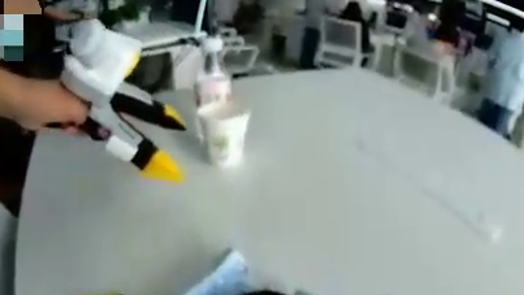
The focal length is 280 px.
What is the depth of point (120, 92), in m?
0.301
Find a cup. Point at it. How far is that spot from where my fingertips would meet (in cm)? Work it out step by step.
Where the fingertips would meet: at (268, 290), depth: about 12.8 cm
Cup: at (222, 121), depth: about 35.8 cm
Forward = object depth - fingertip depth = 35.8 - 12.8 = 23.0 cm
Right of the fingertips: about -4.1 cm
Down from the fingertips: about -13.0 cm
Total distance = sqrt(forward^2 + right^2 + down^2) = sqrt(23.0^2 + (-4.1)^2 + (-13.0)^2) = 26.7 cm
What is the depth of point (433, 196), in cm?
36.0
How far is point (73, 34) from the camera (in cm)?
20.3
